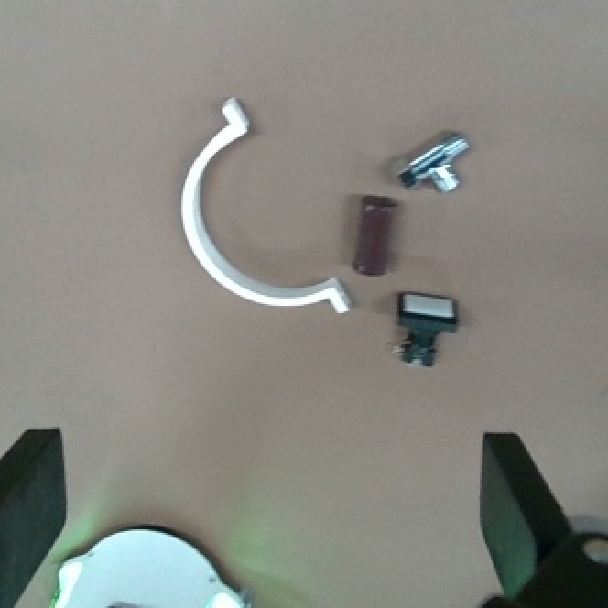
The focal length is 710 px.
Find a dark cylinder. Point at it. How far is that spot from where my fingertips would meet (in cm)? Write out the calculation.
Where the fingertips would meet: pixel (272, 472), depth ≈ 16.4 cm
Dark cylinder: pixel (378, 209), depth ≈ 56.7 cm
Ahead = object depth - fingertip depth = 56.7 - 16.4 = 40.3 cm
Right of the fingertips ≈ 5.9 cm
Down from the fingertips ≈ -5.8 cm
Total distance = √(ahead² + right² + down²) = √(40.3² + 5.9² + (-5.8)²) = 41.1 cm
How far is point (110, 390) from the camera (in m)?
0.672
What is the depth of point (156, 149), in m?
0.596
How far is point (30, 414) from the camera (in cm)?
68.8
